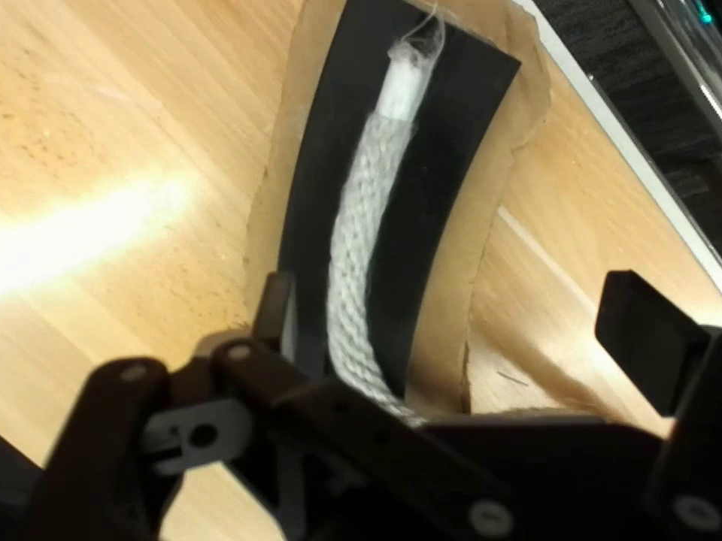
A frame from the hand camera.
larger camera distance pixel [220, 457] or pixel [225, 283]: Pixel [225, 283].
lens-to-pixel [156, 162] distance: 31 cm.
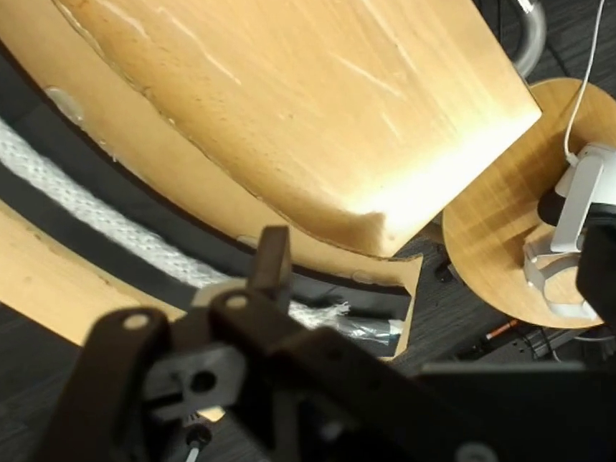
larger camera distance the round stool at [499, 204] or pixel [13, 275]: The round stool at [499, 204].
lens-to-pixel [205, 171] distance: 43 cm.
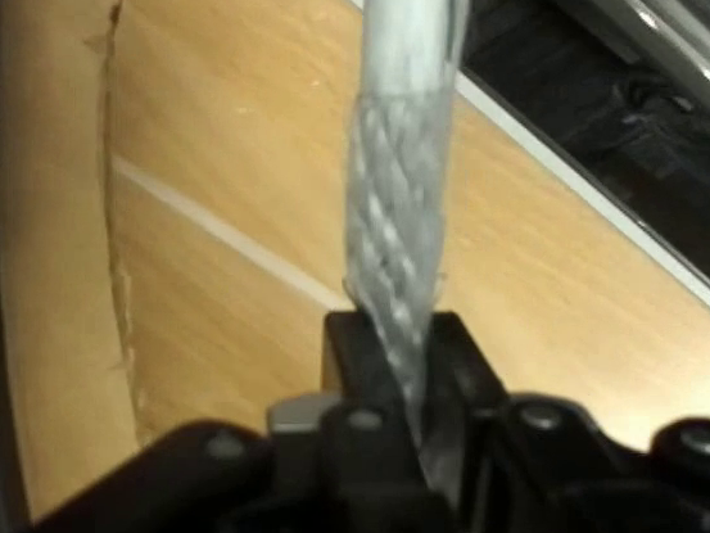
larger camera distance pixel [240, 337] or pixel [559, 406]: Pixel [240, 337].
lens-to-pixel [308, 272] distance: 23 cm.
